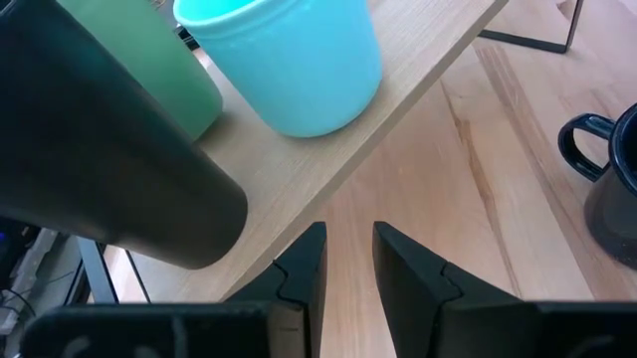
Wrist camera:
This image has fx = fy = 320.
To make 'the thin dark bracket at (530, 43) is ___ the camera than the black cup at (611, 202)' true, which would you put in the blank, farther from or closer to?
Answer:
farther from
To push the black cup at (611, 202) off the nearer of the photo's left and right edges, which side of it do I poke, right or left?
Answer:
left
